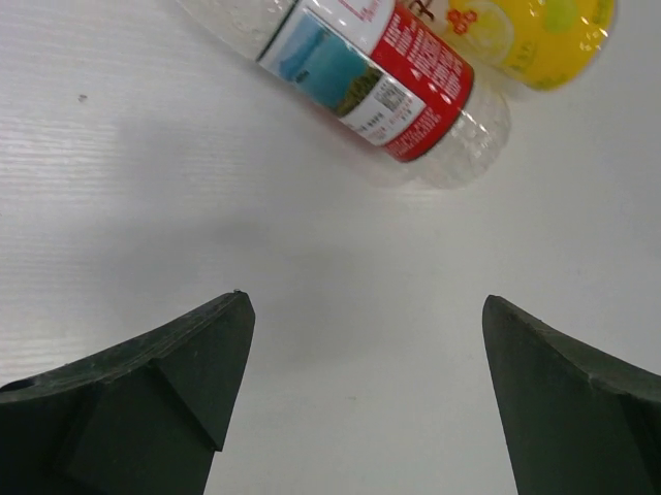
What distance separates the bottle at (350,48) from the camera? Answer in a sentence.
The z-distance from the camera to the bottle at (350,48) is 19.1 cm.
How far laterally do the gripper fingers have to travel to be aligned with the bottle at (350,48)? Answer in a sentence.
Laterally, the bottle at (350,48) lies away from the gripper tips by 0.9 cm left.
